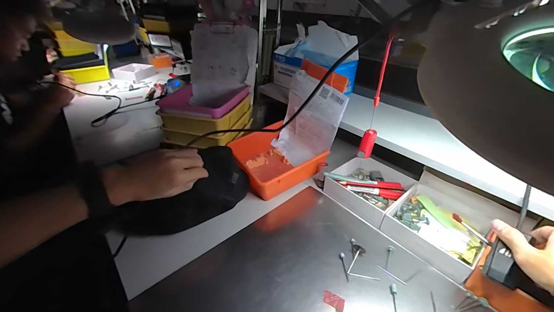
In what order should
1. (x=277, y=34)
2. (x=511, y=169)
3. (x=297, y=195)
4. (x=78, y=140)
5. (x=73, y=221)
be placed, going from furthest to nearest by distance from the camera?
1. (x=78, y=140)
2. (x=277, y=34)
3. (x=297, y=195)
4. (x=73, y=221)
5. (x=511, y=169)

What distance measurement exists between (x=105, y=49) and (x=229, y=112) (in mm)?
1160

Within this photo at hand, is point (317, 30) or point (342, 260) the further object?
point (317, 30)

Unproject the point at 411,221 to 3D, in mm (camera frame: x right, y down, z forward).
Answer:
(235, 114, 431)

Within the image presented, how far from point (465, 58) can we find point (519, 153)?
7.6cm

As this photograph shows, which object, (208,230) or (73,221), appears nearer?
(73,221)

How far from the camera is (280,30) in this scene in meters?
0.625

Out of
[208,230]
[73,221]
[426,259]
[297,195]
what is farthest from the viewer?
[297,195]

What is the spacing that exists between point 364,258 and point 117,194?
37.7 cm

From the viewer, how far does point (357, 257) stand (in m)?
0.384

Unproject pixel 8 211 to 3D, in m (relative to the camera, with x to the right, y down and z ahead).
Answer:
(-0.302, 0.063, 0.277)

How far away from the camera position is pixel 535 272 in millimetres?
248

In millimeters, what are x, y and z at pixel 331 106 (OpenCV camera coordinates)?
(104, -95, 475)

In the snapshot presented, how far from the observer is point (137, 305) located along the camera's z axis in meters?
0.344

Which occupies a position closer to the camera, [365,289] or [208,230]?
[365,289]

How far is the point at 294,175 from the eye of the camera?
1.622ft

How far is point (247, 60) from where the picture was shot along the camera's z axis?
1.960 feet

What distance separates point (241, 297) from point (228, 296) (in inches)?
0.77

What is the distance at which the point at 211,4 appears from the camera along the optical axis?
26.60 inches

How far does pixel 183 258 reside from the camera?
0.452 m

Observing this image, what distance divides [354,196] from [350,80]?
0.943ft

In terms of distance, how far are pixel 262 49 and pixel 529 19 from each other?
0.513m

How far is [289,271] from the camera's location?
14.55 inches
